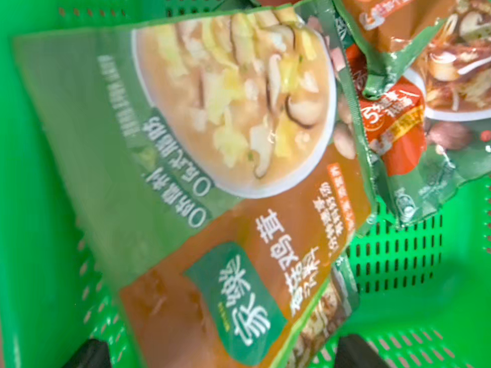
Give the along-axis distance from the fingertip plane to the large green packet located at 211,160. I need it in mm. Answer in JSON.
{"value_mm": 33}
